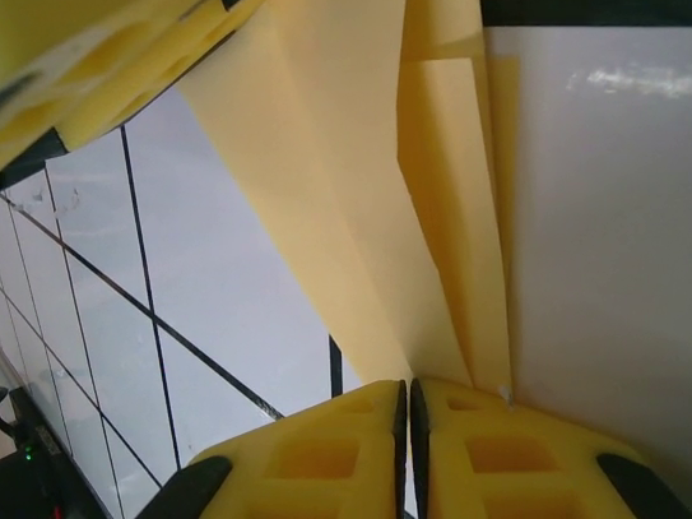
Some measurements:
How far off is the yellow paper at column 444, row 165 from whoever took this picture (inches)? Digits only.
3.0
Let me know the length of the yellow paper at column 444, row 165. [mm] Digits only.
53
